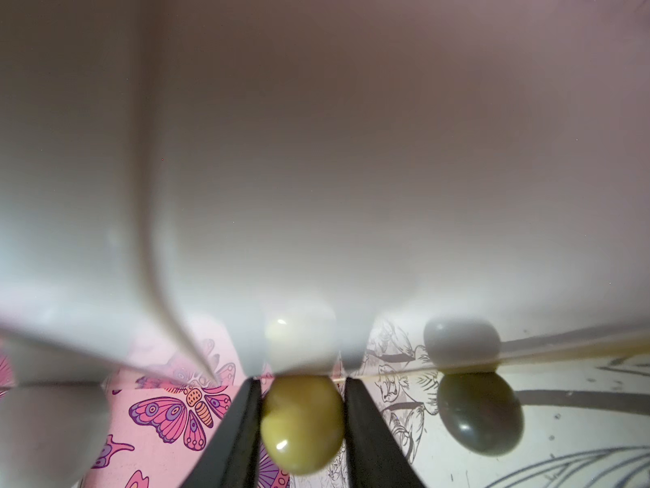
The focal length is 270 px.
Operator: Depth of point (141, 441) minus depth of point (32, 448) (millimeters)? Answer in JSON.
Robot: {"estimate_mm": 477}
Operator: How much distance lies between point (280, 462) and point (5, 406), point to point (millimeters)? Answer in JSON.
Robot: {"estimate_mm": 71}
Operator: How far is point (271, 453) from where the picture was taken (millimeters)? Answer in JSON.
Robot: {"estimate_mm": 81}
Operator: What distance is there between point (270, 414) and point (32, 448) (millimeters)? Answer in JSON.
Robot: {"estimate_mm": 57}
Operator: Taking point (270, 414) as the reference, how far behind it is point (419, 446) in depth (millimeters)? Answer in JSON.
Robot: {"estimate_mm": 115}
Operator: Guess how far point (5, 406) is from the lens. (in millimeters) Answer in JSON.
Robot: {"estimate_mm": 62}
